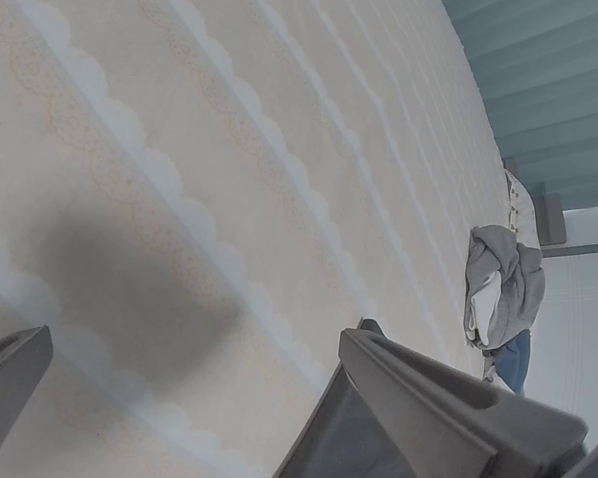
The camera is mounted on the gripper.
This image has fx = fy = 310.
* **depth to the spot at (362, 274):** 26.5 cm
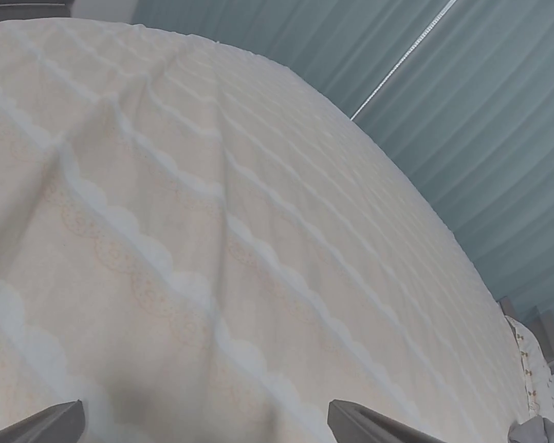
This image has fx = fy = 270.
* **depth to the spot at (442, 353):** 31.1 cm
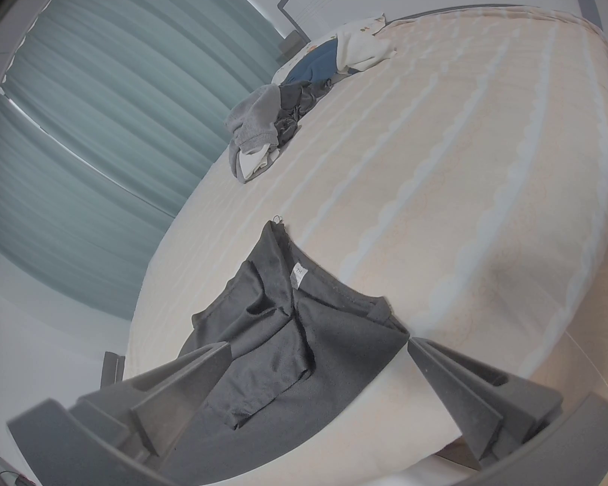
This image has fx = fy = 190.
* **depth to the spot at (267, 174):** 38.8 cm
